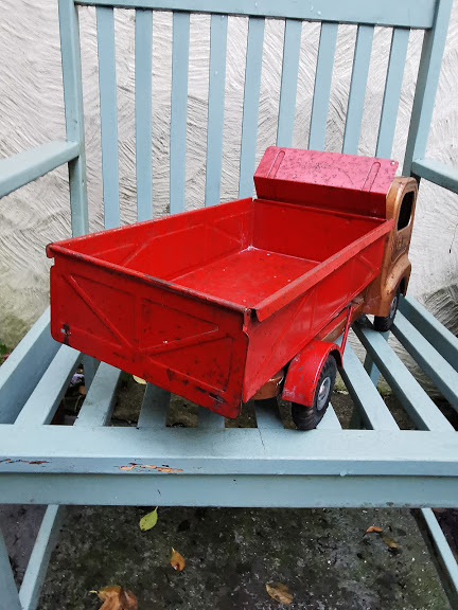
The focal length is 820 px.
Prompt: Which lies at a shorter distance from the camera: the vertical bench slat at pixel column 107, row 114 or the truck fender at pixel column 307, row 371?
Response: It's the truck fender.

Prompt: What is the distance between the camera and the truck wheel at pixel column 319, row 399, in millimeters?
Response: About 754 mm from the camera.

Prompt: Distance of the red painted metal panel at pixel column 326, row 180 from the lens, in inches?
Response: Its depth is about 37.2 in.

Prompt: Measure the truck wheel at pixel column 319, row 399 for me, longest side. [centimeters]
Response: Probably 6.9 cm.

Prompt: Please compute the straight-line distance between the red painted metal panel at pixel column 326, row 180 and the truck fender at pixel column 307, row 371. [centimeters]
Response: My estimate is 30.0 cm.

